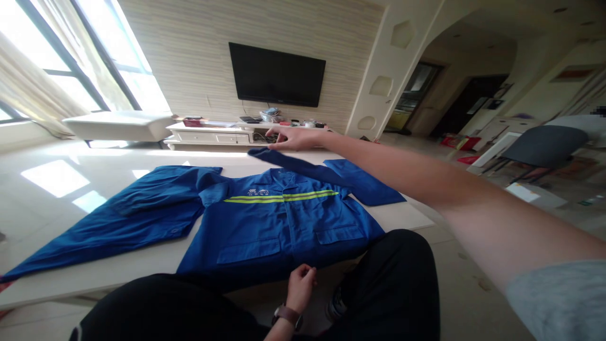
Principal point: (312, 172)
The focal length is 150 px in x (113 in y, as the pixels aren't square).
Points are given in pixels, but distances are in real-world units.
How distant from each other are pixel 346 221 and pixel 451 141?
5044 millimetres

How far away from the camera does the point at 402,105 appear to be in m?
4.596

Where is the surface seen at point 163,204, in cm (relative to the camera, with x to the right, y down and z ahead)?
(-53.1, 15.0, 52.3)

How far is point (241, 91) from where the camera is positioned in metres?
1.788

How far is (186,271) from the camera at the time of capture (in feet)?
1.207

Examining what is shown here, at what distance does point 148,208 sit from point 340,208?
2.290 ft

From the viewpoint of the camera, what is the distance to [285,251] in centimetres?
43.4

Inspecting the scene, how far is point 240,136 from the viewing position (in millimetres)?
1807

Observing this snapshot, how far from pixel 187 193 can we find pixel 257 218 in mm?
315

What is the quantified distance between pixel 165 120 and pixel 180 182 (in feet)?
5.380

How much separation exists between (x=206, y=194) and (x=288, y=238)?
1.261ft

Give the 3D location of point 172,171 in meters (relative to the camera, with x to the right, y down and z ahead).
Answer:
(-0.709, -0.010, 0.739)

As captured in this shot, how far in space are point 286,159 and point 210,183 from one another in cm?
41.6

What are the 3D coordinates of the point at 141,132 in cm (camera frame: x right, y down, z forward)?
(-211.5, -65.8, 181.3)

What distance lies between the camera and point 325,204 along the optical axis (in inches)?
25.06

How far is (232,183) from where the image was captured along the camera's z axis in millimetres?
689

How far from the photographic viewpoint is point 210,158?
1.965 m

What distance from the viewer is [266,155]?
0.405 metres
